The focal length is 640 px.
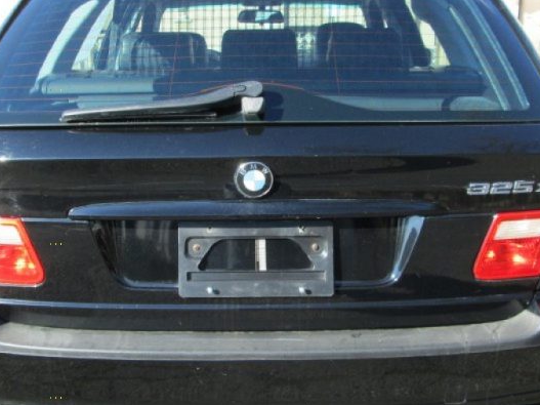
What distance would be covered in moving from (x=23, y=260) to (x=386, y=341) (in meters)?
1.03

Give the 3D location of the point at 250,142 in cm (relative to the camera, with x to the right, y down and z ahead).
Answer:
(-5, -16, 173)

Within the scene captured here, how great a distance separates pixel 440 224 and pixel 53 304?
110 centimetres

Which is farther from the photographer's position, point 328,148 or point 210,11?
point 210,11

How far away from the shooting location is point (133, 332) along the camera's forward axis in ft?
5.78

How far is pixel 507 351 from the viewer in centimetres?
178

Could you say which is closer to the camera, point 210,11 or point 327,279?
point 327,279

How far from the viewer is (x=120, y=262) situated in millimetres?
1766

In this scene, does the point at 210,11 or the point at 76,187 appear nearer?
the point at 76,187

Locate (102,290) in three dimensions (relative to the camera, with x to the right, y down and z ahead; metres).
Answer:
(-0.46, 0.24, 1.77)

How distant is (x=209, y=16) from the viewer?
218cm

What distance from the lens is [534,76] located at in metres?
1.96

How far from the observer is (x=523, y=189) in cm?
178

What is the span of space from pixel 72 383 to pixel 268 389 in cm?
54

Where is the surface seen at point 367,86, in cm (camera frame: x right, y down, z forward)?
(29, -35, 191)

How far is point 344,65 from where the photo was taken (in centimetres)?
195

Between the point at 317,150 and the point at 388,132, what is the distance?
0.70 ft

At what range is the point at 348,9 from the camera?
2109 millimetres

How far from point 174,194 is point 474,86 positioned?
99cm

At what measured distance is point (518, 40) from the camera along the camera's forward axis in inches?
80.7

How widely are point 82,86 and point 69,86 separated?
4 centimetres
